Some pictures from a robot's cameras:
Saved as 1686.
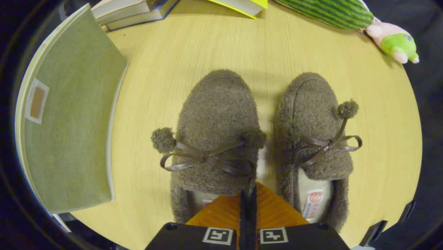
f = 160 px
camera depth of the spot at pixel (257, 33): 22.8 centimetres
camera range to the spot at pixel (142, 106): 20.5 centimetres
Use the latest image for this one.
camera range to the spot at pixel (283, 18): 23.9 centimetres
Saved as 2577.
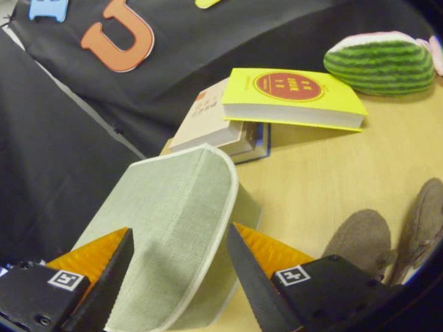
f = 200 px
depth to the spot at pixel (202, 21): 42.7 centimetres
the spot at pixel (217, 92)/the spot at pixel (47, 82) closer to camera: The spot at pixel (217, 92)
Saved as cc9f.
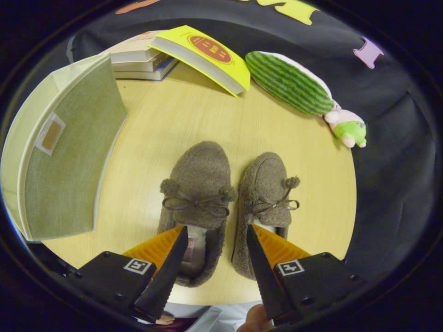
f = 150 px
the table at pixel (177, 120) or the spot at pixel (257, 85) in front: The table at pixel (177, 120)
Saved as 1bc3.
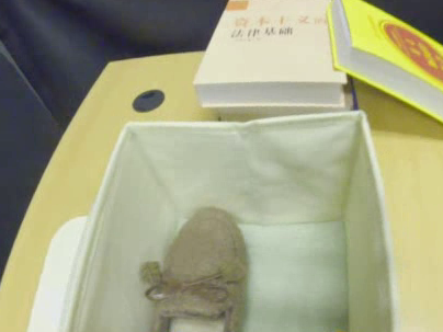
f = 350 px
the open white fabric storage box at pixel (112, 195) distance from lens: 24.6 centimetres
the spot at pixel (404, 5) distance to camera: 52.0 centimetres
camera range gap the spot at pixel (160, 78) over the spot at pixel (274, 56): 25.2 centimetres
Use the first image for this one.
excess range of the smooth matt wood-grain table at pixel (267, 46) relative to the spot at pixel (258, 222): 14.4 centimetres
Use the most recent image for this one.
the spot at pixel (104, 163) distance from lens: 51.6 centimetres
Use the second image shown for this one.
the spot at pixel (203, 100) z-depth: 50.7 centimetres
